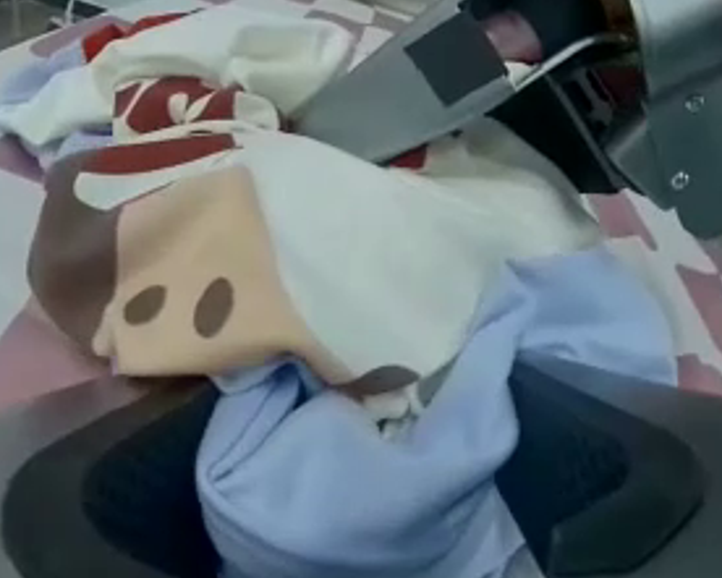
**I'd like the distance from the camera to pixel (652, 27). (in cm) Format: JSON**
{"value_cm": 6.6}

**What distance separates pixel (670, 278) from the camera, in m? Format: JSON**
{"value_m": 0.242}

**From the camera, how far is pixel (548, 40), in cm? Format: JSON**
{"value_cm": 9.2}

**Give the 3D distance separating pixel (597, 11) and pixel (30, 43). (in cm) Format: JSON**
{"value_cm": 30.2}

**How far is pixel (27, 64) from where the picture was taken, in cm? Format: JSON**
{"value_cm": 15.8}

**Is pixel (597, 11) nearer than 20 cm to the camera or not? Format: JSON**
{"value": true}

